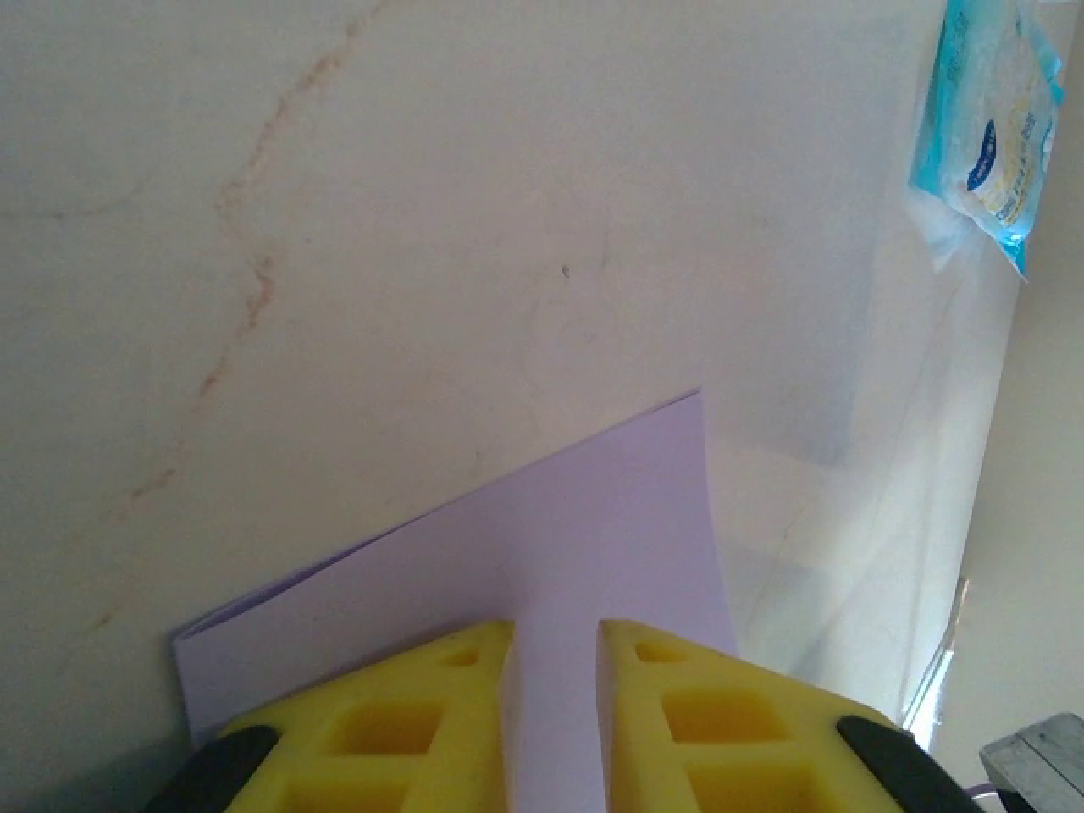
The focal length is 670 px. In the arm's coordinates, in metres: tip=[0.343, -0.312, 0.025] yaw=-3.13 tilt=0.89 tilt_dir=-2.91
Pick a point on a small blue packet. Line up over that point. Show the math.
Small blue packet: pixel (991, 119)
Spot straight below the gripper: (510, 631)
Gap right in the picture: about 0.230 m
Gap up in the picture: about 0.089 m
Picture right, in the arm's axes = (cos(yaw), sin(yaw)) = (cos(-3.13), sin(-3.13)) = (-1.000, -0.012)
Picture up, in the arm's axes = (-sin(yaw), cos(yaw)) = (0.012, -1.000)
Move = gap right * picture right + gap up * picture up = 0.230 * (-1.000, -0.012) + 0.089 * (0.012, -1.000) = (-0.229, -0.092) m
New position = tip + move = (0.343, -0.312) + (-0.229, -0.092) = (0.114, -0.404) m
Distance to move = sqrt((-0.229)^2 + (-0.092)^2) = 0.247 m
Lined up before moving (within 0.02 m)? 0.247 >= 0.02, so no
